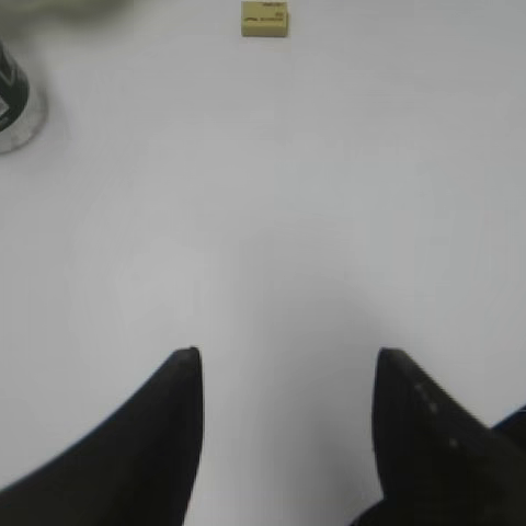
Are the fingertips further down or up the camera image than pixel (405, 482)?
up
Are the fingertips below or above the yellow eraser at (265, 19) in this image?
below
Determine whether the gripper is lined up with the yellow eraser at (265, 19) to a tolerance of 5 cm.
no
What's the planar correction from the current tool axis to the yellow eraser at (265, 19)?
1.0 cm left and 8.3 cm up
